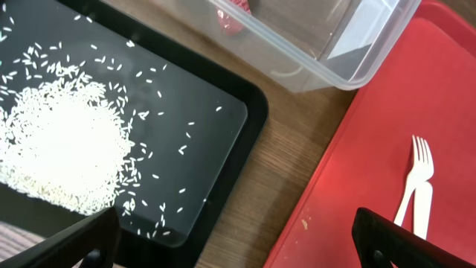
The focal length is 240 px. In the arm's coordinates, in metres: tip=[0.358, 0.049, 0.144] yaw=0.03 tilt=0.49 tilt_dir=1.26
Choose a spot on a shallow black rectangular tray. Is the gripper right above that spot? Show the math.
Shallow black rectangular tray: pixel (30, 213)
Where the gripper would land: (211, 168)
Offset right in the image ≈ -0.154 m
Offset up in the image ≈ -0.033 m
Image right, in the arm's axes = (cos(yaw), sin(yaw)) = (cos(0.03), sin(0.03)) = (1.000, 0.030)
Image up, in the arm's axes = (-sin(yaw), cos(yaw)) = (-0.030, 1.000)
Move = offset right · image right + offset up · image up = -0.154 · (1.000, 0.030) + (-0.033) · (-0.030, 1.000) = (-0.153, -0.038) m
New position = tip + move = (0.358, 0.049) + (-0.153, -0.038) = (0.205, 0.011) m
Distance to move = √((-0.153)² + (-0.038)²) = 0.158 m
Lined up (within 0.02 m)? 0.158 ≥ 0.02, so no
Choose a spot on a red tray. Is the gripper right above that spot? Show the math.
Red tray: pixel (415, 100)
Where the gripper would land: (211, 168)
Offset right in the image ≈ 0.244 m
Offset up in the image ≈ 0.078 m
Image right, in the arm's axes = (cos(yaw), sin(yaw)) = (cos(0.03), sin(0.03)) = (1.000, 0.030)
Image up, in the arm's axes = (-sin(yaw), cos(yaw)) = (-0.030, 1.000)
Move = offset right · image right + offset up · image up = 0.244 · (1.000, 0.030) + 0.078 · (-0.030, 1.000) = (0.242, 0.085) m
New position = tip + move = (0.358, 0.049) + (0.242, 0.085) = (0.600, 0.134) m
Distance to move = √(0.242² + 0.085²) = 0.256 m
Lined up (within 0.02 m)? 0.256 ≥ 0.02, so no
